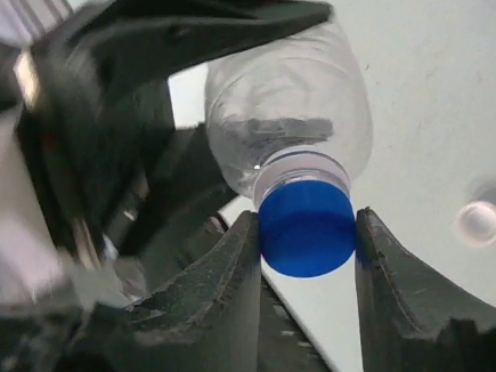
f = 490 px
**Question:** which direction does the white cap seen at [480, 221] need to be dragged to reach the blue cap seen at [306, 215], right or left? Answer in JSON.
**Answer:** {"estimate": "left"}

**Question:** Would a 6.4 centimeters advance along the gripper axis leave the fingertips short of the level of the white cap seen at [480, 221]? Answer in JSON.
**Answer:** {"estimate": true}

